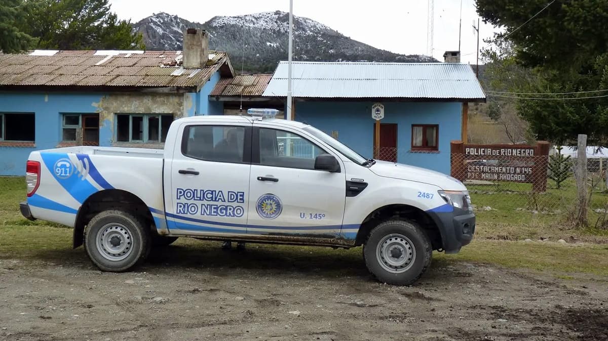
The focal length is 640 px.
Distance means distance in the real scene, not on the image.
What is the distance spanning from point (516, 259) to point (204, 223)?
14.6 feet

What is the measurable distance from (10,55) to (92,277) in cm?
2077

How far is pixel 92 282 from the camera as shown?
23.4ft

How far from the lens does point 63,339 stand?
16.9 feet

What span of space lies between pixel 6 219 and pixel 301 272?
6763 millimetres

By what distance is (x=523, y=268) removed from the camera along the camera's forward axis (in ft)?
27.5

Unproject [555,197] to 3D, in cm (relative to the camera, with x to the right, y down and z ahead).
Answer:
(557, 60, 1427)

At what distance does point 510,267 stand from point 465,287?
1427 millimetres

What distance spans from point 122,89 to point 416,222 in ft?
53.0

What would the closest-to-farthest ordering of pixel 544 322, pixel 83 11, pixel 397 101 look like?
pixel 544 322 < pixel 397 101 < pixel 83 11

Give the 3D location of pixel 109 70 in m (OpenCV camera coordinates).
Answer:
(-6.92, -3.57, 22.89)

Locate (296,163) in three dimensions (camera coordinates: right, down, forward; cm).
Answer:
(-9, -8, 745)

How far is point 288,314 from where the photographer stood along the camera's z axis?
597 centimetres

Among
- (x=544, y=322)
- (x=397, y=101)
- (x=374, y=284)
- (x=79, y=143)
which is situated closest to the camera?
(x=544, y=322)

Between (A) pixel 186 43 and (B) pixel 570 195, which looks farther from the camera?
(A) pixel 186 43

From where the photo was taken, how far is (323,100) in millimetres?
23516

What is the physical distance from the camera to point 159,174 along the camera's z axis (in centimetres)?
750

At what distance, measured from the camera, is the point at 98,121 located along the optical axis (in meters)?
22.5

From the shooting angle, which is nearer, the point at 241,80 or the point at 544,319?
the point at 544,319

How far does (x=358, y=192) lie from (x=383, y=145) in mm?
17321

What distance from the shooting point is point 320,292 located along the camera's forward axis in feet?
22.6

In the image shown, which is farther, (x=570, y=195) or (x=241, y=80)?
(x=241, y=80)

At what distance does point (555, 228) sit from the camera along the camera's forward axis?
1149 cm
